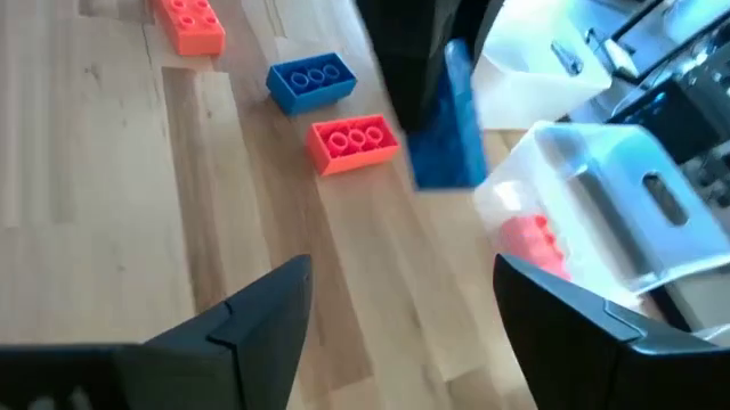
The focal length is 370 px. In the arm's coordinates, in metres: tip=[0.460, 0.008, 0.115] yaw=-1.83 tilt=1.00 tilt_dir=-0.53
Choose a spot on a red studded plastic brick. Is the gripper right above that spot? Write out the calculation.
Red studded plastic brick: at (528, 239)
Where the gripper would land: (304, 351)
Offset right in the picture: about 0.158 m
Offset up in the picture: about 0.091 m
Picture right, in the arm's axes = (cos(yaw), sin(yaw)) = (cos(-1.83), sin(-1.83)) = (-0.256, -0.967)
Picture up, in the arm's axes = (-sin(yaw), cos(yaw)) = (0.967, -0.256)
Move = offset right * picture right + offset up * picture up = 0.158 * (-0.256, -0.967) + 0.091 * (0.967, -0.256) = (0.048, -0.176) m
Target = tip + move = (0.460, 0.008) + (0.048, -0.176) = (0.508, -0.168) m
Distance to move = sqrt(0.048^2 + (-0.176)^2) = 0.182 m
Lined up (within 0.02 m)? 0.182 >= 0.02, so no
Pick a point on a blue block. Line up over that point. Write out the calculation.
Blue block: at (310, 81)
Where the gripper would land: (304, 351)
Offset right in the picture: about -0.022 m
Offset up in the picture: about 0.188 m
Picture right, in the arm's axes = (cos(yaw), sin(yaw)) = (cos(-1.83), sin(-1.83)) = (-0.256, -0.967)
Picture up, in the arm's axes = (-sin(yaw), cos(yaw)) = (0.967, -0.256)
Move = offset right * picture right + offset up * picture up = -0.022 * (-0.256, -0.967) + 0.188 * (0.967, -0.256) = (0.187, -0.027) m
Target = tip + move = (0.460, 0.008) + (0.187, -0.027) = (0.647, -0.019) m
Distance to move = sqrt(0.187^2 + (-0.027)^2) = 0.189 m
Lined up before the move (within 0.02 m)? 0.189 >= 0.02, so no
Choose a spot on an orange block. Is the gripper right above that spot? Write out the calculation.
Orange block: at (354, 142)
Where the gripper would land: (304, 351)
Offset right in the picture: about 0.016 m
Offset up in the picture: about 0.140 m
Picture right, in the arm's axes = (cos(yaw), sin(yaw)) = (cos(-1.83), sin(-1.83)) = (-0.256, -0.967)
Picture up, in the arm's axes = (-sin(yaw), cos(yaw)) = (0.967, -0.256)
Move = offset right * picture right + offset up * picture up = 0.016 * (-0.256, -0.967) + 0.140 * (0.967, -0.256) = (0.131, -0.051) m
Target = tip + move = (0.460, 0.008) + (0.131, -0.051) = (0.591, -0.043) m
Distance to move = sqrt(0.131^2 + (-0.051)^2) = 0.141 m
Lined up (within 0.02 m)? 0.141 >= 0.02, so no
